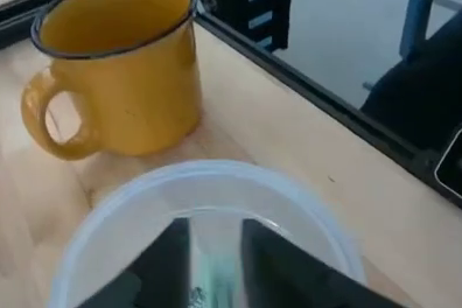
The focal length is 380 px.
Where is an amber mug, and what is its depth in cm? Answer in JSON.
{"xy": [112, 32], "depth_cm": 28.6}
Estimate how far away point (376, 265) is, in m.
0.205
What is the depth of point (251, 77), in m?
0.327
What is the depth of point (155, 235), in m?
0.175
